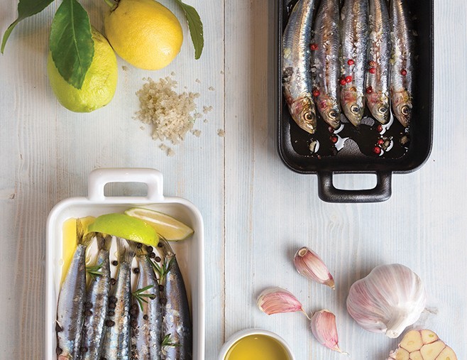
Q1. Depth reading at the pile of coarse salt at pixel (167, 111)? Tell me briefly.
A1. Around 677 mm.

Q2. How far is the ceramic dish handle at pixel (125, 177) from the black pan handle at pixel (354, 194)? Tell me briefly.
A2. Close to 180 mm.

Q3. From this vantage point, how far off is the ceramic dish handle at pixel (125, 177)? Tell me briefly.
A3. The camera is 626 mm from the ceramic dish handle at pixel (125, 177).

Q4. From the camera, how far is the black pan handle at pixel (354, 194)? Tell me briefly.
A4. I'd say 652 mm.

